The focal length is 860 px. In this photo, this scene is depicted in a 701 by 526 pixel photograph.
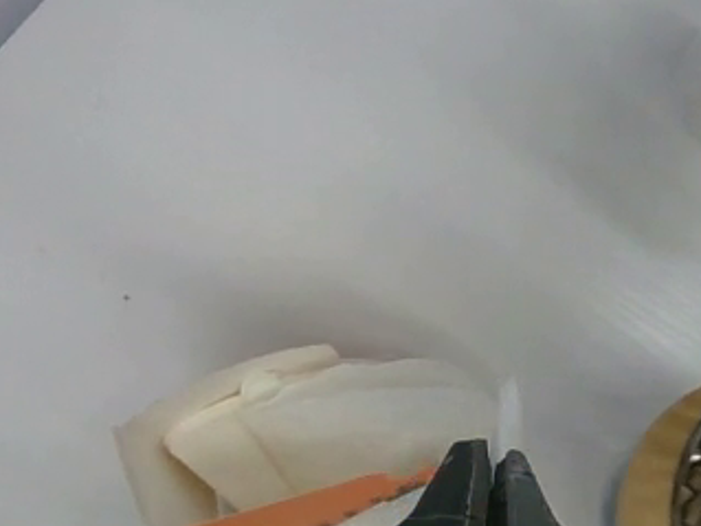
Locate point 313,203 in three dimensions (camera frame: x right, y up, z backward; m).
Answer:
(-0.021, 0.034, -0.525)

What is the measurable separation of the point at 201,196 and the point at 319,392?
18.3cm

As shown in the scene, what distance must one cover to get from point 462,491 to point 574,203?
1.368 feet

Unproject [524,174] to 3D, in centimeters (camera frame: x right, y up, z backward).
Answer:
(10.5, 5.3, -51.7)

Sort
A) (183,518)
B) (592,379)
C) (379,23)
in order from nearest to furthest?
(183,518) < (592,379) < (379,23)

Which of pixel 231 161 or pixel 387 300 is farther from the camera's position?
pixel 231 161

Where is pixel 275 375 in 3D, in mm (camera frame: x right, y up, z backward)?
(-33, -52, -400)

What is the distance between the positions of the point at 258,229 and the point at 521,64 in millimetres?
191

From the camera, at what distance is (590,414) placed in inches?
18.56

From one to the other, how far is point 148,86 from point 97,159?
0.054 metres

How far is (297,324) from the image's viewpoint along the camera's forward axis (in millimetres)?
504

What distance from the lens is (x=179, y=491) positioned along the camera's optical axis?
39.4 cm

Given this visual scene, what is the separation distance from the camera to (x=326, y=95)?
544mm

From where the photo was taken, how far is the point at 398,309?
501mm

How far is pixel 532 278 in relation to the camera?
0.498 metres

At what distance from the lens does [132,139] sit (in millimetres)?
548

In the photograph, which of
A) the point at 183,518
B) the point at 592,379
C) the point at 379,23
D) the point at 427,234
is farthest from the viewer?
the point at 379,23

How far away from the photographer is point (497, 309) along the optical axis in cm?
49.5

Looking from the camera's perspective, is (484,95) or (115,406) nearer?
(115,406)

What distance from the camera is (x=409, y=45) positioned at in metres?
0.549

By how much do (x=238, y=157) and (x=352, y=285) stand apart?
105 mm

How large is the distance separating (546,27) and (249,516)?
354mm

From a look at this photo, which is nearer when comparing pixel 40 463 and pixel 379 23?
pixel 40 463
